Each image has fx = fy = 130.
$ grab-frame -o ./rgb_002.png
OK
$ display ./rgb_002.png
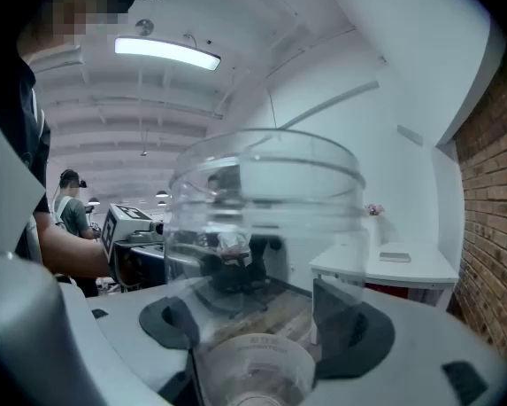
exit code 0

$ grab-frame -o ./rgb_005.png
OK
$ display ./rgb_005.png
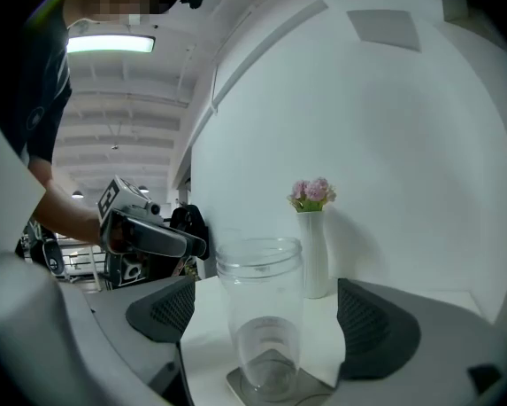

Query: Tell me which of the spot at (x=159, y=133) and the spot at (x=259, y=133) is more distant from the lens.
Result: The spot at (x=159, y=133).
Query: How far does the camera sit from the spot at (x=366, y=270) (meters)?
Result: ~0.29 metres.
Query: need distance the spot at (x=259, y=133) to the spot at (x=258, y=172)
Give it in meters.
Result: ~0.22 metres.
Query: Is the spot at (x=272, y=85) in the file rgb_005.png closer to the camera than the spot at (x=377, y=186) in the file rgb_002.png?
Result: Yep.
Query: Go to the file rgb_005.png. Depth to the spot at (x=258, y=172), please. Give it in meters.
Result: ~0.69 metres.
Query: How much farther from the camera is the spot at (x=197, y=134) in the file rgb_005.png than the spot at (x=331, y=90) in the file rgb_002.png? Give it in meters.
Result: 0.68 metres.
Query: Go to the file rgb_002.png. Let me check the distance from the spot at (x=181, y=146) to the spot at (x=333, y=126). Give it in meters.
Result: ~4.26 metres.
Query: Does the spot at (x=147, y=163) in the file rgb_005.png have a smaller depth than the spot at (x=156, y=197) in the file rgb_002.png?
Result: Yep.
